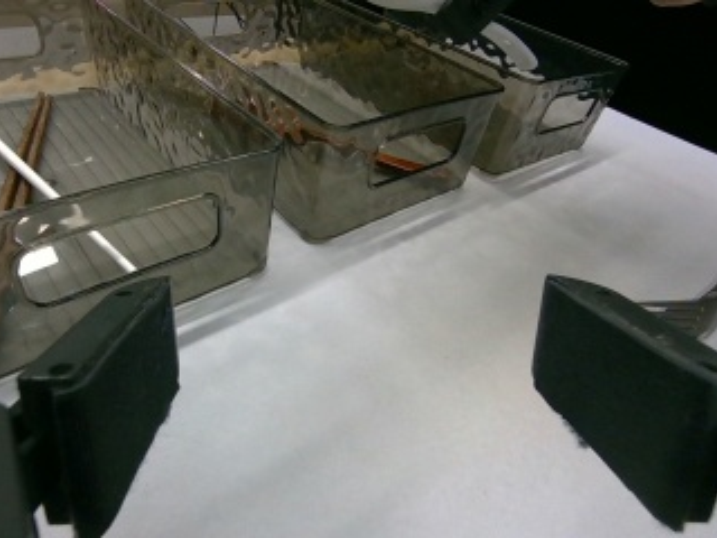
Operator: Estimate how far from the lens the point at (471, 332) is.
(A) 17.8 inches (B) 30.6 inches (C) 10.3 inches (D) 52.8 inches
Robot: C
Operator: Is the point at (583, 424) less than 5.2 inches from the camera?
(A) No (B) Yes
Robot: B
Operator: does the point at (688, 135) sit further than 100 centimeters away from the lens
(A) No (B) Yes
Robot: A
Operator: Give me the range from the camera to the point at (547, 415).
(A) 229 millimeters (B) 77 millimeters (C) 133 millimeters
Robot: A
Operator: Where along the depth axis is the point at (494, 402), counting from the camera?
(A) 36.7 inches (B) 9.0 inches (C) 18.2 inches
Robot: B
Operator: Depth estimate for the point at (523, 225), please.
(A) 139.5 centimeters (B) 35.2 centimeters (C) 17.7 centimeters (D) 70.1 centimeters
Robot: B
